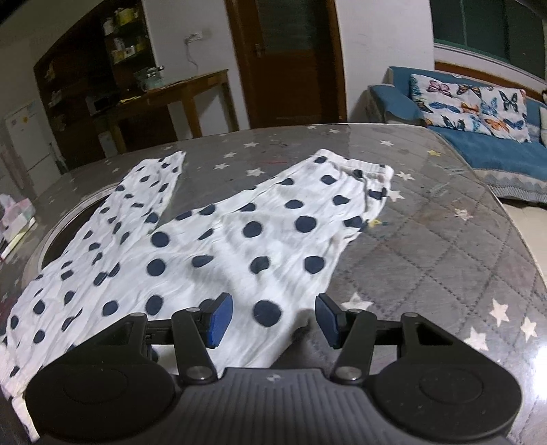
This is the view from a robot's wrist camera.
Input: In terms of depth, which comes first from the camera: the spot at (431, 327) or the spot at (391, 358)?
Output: the spot at (431, 327)
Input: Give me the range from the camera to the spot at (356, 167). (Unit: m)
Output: 0.301 m
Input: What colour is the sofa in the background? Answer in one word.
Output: Blue
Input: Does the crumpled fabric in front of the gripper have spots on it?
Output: Yes, it has dark spots
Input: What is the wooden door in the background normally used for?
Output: Entering or leaving a room
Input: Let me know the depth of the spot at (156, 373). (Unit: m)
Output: 0.052 m
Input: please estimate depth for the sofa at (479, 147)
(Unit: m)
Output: 1.074 m
